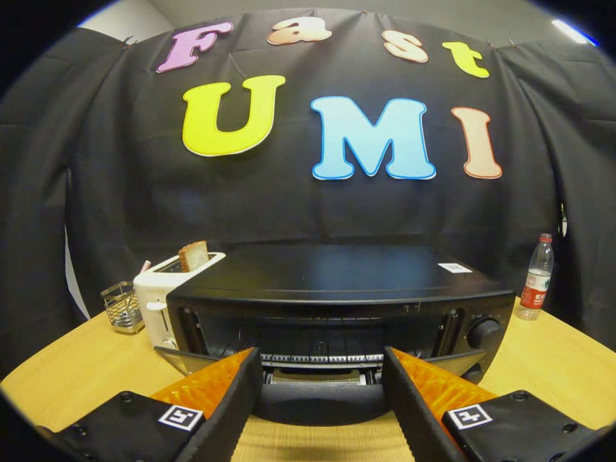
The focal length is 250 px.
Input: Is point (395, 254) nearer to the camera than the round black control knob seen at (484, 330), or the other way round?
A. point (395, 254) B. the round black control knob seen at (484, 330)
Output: B
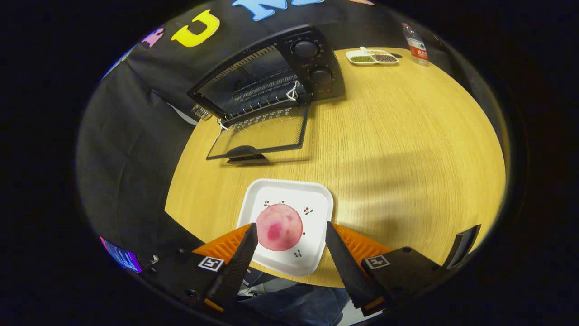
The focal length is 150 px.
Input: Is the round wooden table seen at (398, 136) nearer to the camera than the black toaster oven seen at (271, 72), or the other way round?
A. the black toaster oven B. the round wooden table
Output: B
